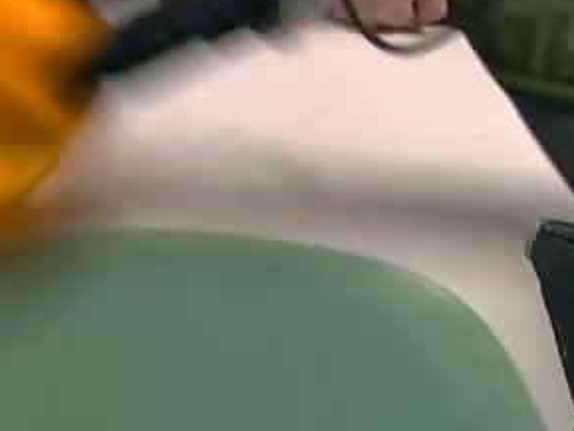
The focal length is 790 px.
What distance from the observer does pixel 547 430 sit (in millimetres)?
268

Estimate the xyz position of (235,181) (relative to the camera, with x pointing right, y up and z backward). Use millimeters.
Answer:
(-27, 17, -397)

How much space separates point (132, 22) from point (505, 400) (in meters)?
0.180

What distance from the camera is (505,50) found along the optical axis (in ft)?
2.670

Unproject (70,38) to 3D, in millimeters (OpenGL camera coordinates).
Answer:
(-74, 61, -258)

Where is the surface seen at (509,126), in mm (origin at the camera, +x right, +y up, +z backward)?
(142, 59, -526)

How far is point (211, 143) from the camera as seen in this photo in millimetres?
433

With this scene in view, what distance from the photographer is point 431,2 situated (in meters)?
0.734

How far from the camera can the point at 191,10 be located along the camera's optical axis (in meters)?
0.256

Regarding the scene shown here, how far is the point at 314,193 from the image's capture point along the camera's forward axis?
0.395 metres

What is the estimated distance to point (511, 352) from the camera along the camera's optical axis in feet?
0.990

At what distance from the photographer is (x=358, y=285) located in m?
0.326

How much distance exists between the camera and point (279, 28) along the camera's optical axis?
0.289 m
